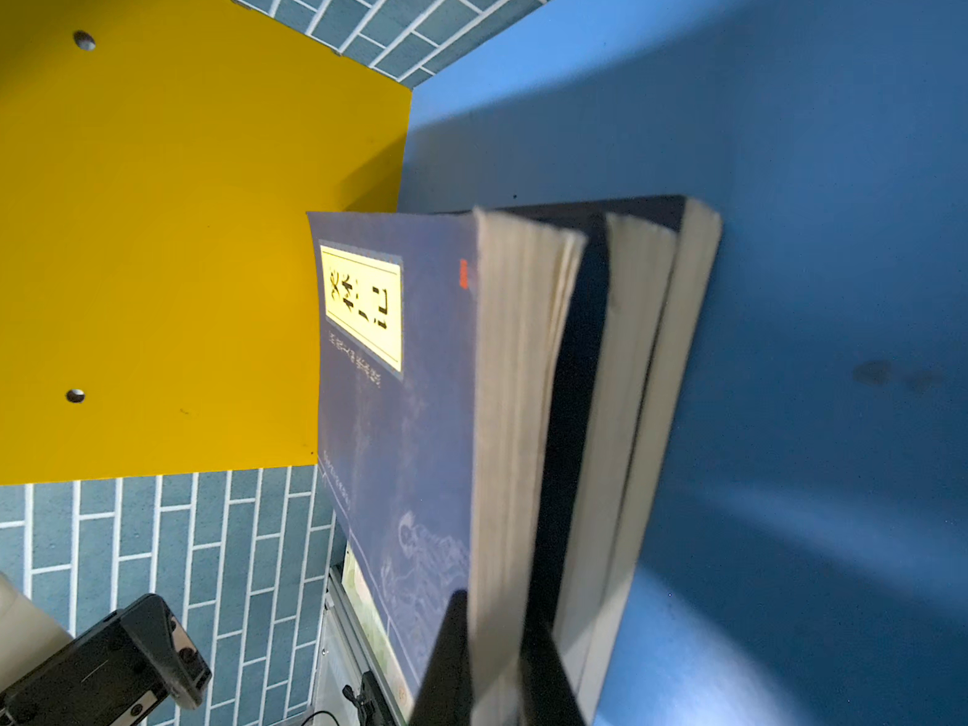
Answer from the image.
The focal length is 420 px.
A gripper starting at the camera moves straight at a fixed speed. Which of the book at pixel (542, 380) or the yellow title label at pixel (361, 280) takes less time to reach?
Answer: the book
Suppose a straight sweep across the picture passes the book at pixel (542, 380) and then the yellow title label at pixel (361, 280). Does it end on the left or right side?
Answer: left
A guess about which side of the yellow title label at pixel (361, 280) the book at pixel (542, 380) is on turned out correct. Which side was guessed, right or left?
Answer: right
